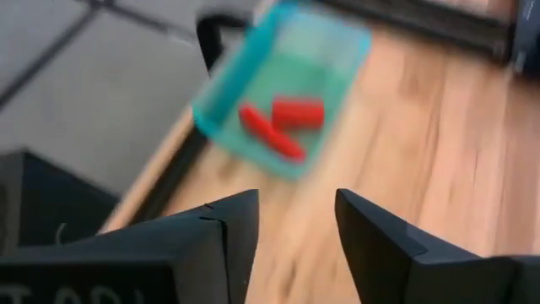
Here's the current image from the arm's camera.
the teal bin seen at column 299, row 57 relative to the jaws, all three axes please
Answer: right: 23 mm / up: 53 mm / forward: 283 mm
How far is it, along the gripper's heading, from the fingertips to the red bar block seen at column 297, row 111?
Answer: 204 mm
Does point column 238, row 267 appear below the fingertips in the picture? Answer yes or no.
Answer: yes
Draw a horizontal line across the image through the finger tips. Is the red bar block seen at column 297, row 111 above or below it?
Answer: above
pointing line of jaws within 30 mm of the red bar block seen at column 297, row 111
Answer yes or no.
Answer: yes
